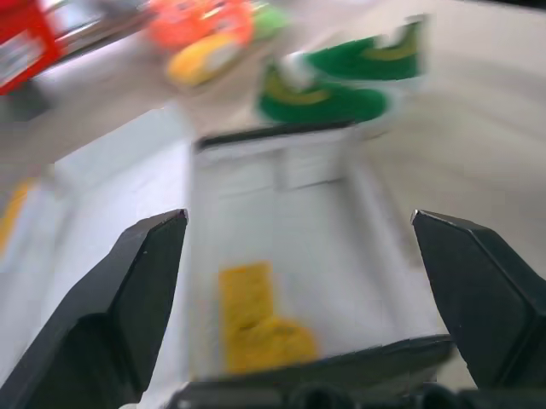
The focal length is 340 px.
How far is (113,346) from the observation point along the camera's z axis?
62 millimetres

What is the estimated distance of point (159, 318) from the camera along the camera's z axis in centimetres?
7.8

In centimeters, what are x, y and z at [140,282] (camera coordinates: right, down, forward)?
(-2.7, 1.6, 6.8)

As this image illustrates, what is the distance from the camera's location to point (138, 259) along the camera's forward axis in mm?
68

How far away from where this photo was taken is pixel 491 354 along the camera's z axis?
0.07 meters

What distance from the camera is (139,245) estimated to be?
71mm

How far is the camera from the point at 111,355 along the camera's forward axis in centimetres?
6.3

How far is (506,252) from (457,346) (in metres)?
0.03

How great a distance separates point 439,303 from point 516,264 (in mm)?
25

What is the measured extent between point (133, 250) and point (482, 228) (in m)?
0.08

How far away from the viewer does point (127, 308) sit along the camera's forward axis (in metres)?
0.06

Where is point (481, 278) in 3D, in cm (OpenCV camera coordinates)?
(4.5, 1.6, 7.1)

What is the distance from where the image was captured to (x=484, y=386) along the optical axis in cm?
7.0

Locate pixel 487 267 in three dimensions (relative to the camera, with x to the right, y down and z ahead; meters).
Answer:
(0.045, 0.013, 0.070)

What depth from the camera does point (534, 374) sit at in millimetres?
61
